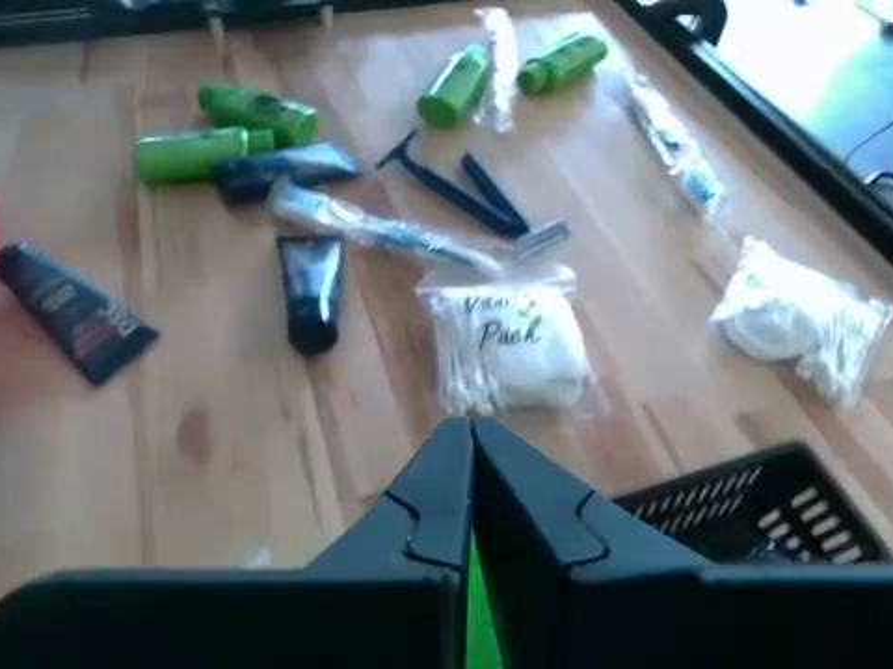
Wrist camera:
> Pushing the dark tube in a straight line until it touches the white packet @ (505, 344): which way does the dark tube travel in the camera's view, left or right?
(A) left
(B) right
(B) right
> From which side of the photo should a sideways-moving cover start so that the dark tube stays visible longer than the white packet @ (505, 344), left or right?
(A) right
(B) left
(A) right
